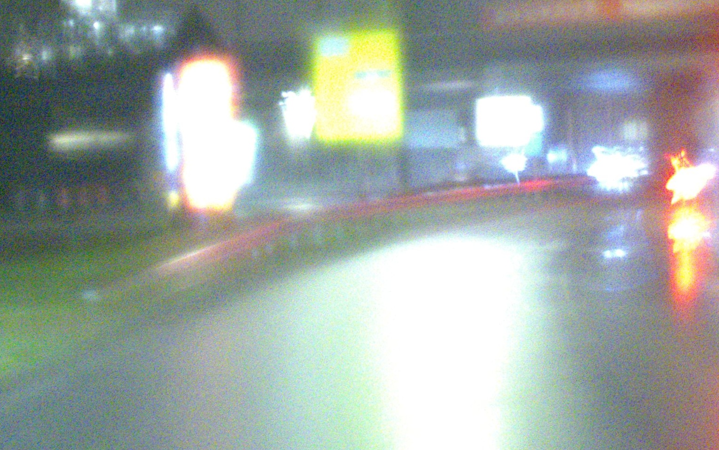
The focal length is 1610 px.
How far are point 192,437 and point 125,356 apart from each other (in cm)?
409

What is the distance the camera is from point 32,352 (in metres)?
12.4

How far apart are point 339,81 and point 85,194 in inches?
1018

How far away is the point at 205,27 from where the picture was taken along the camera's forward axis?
37.6m

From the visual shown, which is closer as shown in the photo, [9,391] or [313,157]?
[9,391]

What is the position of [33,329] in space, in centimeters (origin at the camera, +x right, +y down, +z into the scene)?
(-285, 91, 1407)

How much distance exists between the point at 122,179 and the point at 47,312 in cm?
5614

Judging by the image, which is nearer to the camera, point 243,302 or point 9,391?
point 9,391

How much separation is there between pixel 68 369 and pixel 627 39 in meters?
52.4

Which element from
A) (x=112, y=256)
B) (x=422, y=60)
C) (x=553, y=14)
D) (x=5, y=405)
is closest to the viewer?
(x=5, y=405)

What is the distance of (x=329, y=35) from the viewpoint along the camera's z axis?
1821 inches

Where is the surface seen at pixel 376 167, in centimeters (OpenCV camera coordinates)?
(48, -163, 4610)

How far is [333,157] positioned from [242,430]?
3677 cm

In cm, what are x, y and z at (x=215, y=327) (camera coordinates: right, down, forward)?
(-147, 103, 1636)

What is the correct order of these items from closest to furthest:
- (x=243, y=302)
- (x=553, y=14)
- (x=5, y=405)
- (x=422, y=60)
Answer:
(x=5, y=405) → (x=243, y=302) → (x=422, y=60) → (x=553, y=14)

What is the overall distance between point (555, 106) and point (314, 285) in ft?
53.9

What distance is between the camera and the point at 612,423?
10.0m

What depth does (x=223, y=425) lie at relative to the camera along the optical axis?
997 cm

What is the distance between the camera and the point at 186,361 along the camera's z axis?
13.2m

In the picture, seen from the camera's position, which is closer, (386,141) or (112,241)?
(112,241)

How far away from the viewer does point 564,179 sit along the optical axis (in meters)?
59.0

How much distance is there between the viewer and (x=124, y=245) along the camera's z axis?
96.2 feet

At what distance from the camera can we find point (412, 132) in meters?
45.9
